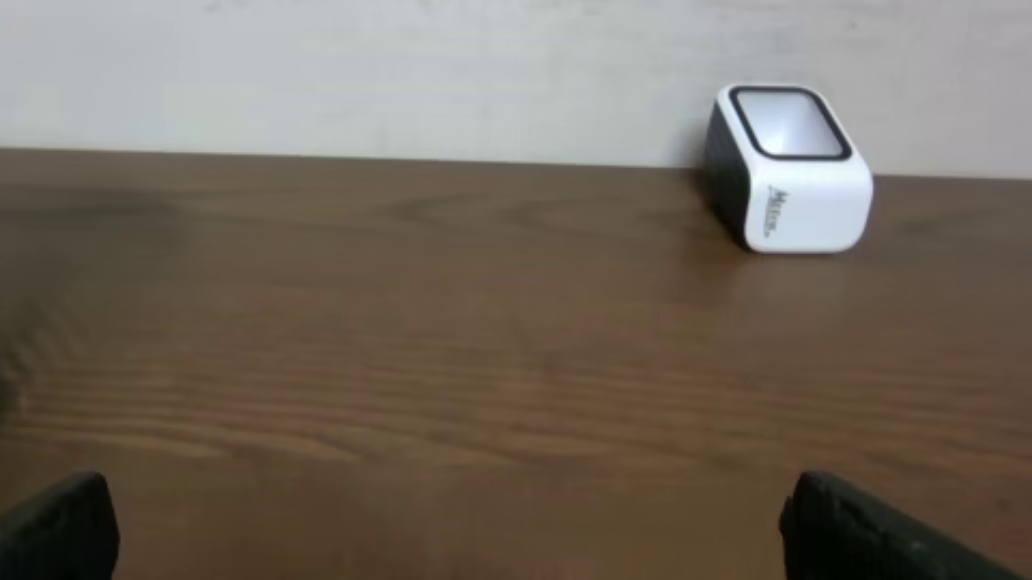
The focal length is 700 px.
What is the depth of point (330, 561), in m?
0.275
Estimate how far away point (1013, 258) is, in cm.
48.8
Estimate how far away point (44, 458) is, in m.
0.315
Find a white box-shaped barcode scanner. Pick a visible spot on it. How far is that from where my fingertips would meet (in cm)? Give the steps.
Where the fingertips would meet: at (436, 512), depth ≈ 9.5 cm
White box-shaped barcode scanner: at (787, 168), depth ≈ 46.3 cm
Ahead = object depth - fingertip depth = 46.3 - 9.5 = 36.8 cm
Right of the fingertips ≈ 23.0 cm
Down from the fingertips ≈ -9.9 cm
Total distance = √(ahead² + right² + down²) = √(36.8² + 23.0² + (-9.9)²) = 44.5 cm
